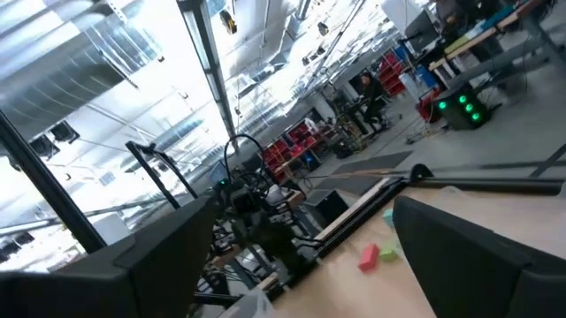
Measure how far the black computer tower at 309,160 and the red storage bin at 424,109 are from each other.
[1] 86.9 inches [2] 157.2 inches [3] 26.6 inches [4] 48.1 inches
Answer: 1
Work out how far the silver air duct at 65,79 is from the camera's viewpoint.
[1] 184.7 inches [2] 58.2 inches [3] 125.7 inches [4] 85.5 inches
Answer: 4
